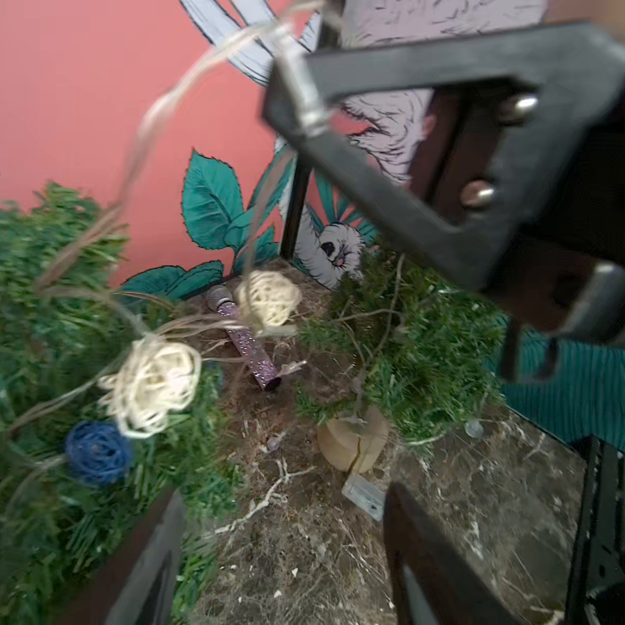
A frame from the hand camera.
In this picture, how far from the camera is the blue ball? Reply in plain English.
About 15.3 cm from the camera.
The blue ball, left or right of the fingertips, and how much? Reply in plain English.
Probably 8.0 cm left.
